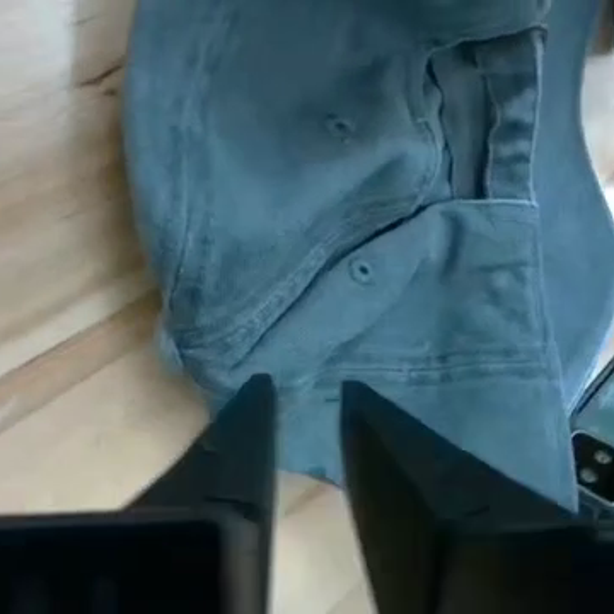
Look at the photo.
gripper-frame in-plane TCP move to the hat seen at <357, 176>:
1.3 centimeters right, 3.8 centimeters up.
